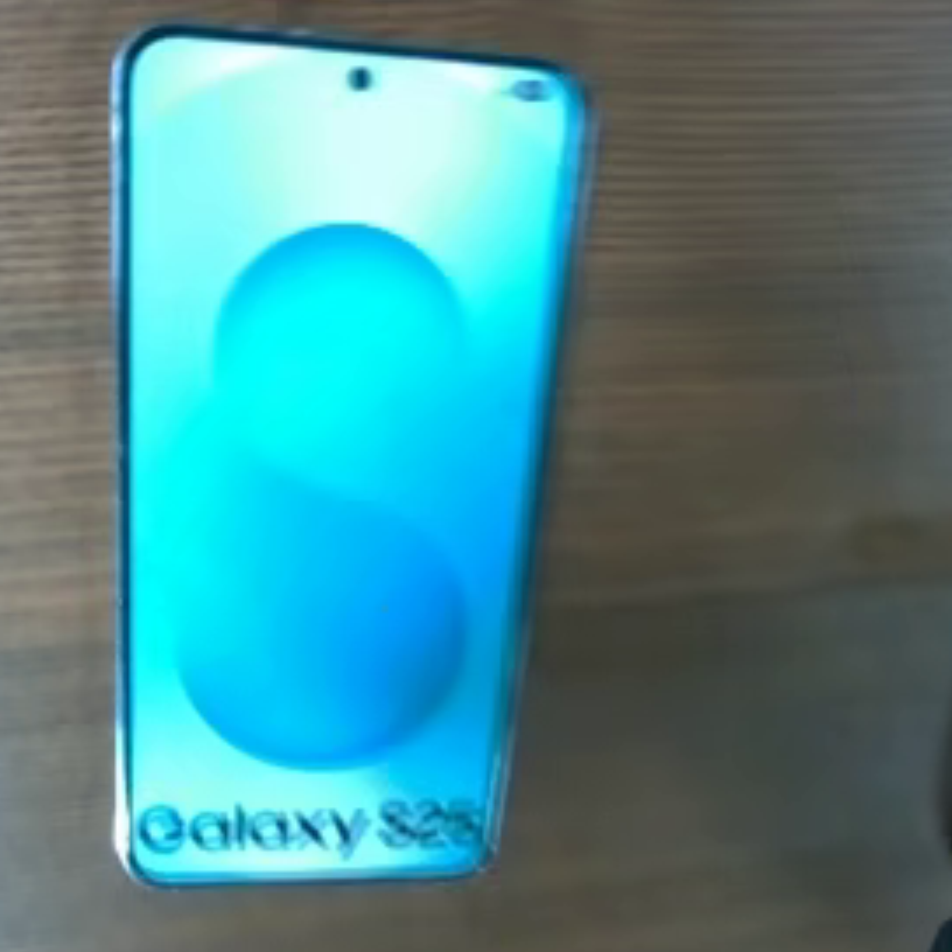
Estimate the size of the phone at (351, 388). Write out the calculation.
True span ≈ 14.3 cm
Endpoints: (351, 43), (351, 876)
Apparent span = 876 - 43 = 833 px
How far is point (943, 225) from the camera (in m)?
0.196
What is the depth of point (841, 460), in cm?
21.0
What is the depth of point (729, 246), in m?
0.191
